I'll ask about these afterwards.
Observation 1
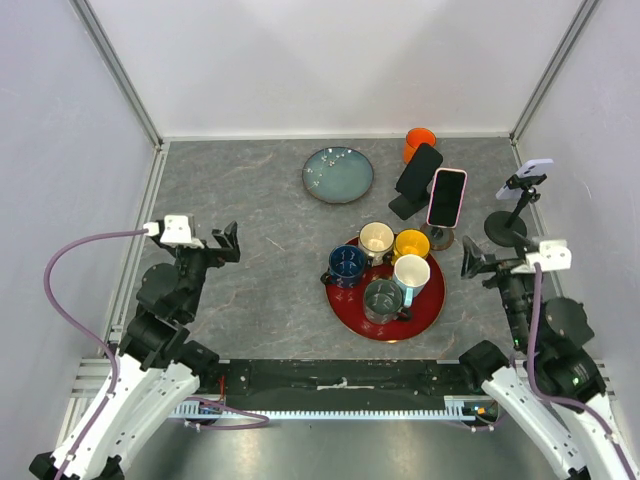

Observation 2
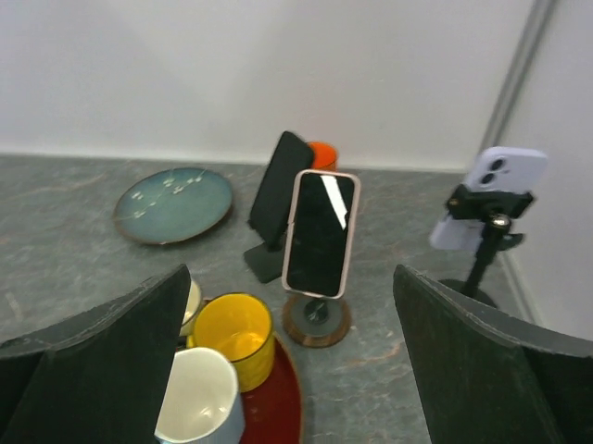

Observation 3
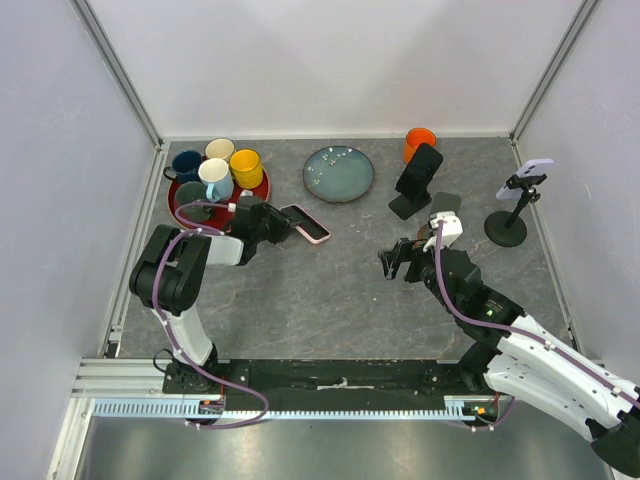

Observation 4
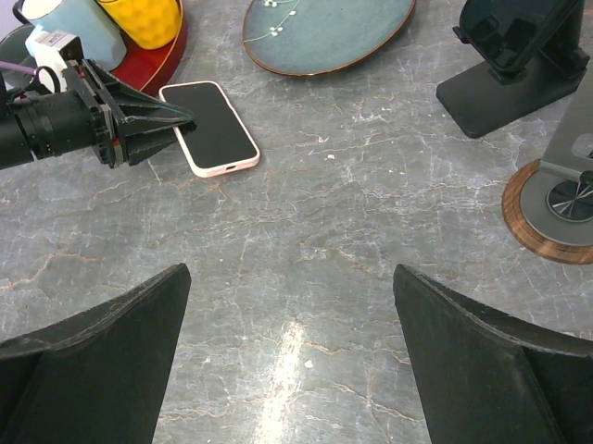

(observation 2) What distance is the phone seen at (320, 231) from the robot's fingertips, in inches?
Roughly 11.2 inches.

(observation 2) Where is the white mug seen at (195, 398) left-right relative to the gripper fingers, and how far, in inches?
Left 3.7 inches.

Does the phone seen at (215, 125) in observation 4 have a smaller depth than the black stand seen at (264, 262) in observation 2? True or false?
True.

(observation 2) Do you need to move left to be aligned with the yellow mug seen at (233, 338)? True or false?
True.

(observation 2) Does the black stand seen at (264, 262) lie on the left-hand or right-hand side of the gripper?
Left.

